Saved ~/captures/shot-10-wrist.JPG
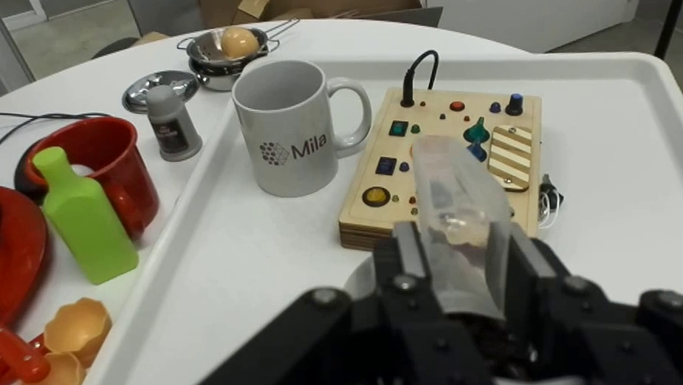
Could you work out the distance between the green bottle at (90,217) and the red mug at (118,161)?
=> Roughly 5.2 centimeters.
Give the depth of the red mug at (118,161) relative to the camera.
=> Roughly 44.4 centimeters.
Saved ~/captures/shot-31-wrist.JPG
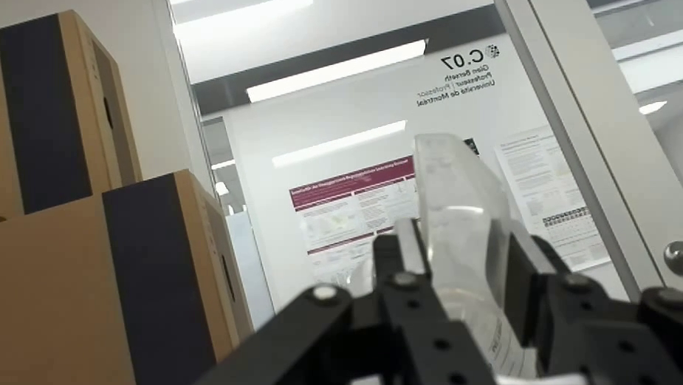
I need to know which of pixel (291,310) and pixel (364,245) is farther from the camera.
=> Pixel (364,245).
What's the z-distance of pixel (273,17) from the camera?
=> Roughly 250.0 centimeters.
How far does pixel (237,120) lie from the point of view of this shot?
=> Roughly 237.5 centimeters.
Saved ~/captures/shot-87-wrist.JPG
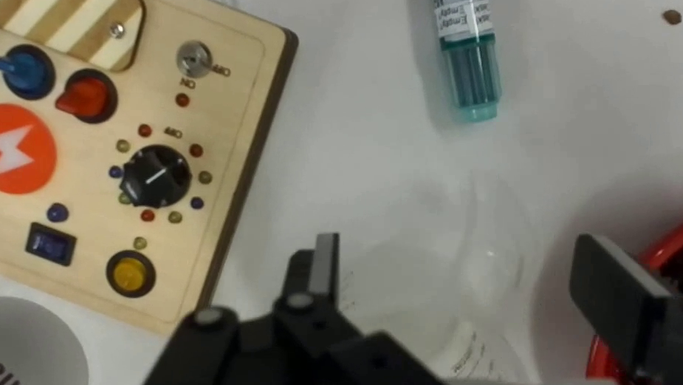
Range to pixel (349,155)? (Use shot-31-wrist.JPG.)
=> Roughly 233.5 centimeters.
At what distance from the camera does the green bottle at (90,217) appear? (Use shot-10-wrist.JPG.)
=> Roughly 41.7 centimeters.
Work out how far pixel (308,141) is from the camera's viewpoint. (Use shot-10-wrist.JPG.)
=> Roughly 46.6 centimeters.
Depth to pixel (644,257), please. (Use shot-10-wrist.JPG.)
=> Roughly 42.2 centimeters.
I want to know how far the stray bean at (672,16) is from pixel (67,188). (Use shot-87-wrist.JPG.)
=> Roughly 27.2 centimeters.
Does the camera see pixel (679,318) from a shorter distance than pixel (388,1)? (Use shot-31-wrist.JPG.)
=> Yes.
